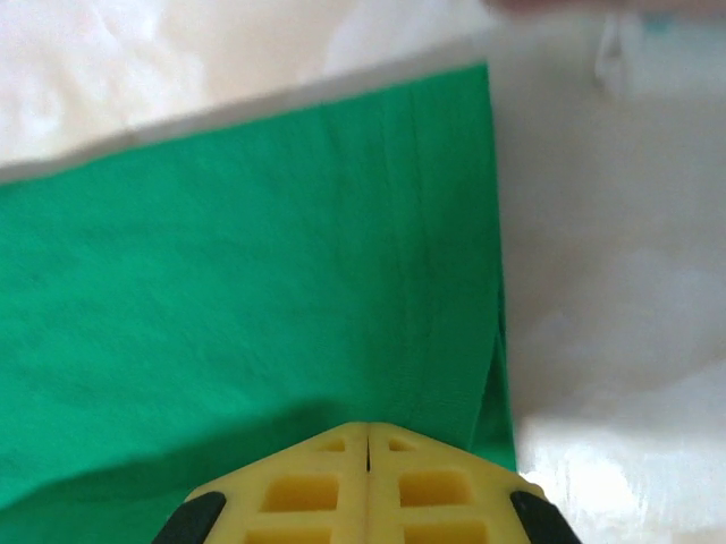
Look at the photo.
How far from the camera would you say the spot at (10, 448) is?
Maybe 5.4 inches.
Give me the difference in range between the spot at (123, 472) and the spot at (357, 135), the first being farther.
The spot at (123, 472) is 1.2 inches farther back.
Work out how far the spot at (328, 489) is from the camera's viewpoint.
Roughly 2.8 inches from the viewpoint.
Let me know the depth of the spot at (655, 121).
It's about 3.4 inches away.
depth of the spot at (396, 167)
3.9 inches.
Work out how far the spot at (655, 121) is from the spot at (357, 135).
Close to 2.4 inches.
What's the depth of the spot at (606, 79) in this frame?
Around 3.5 inches.
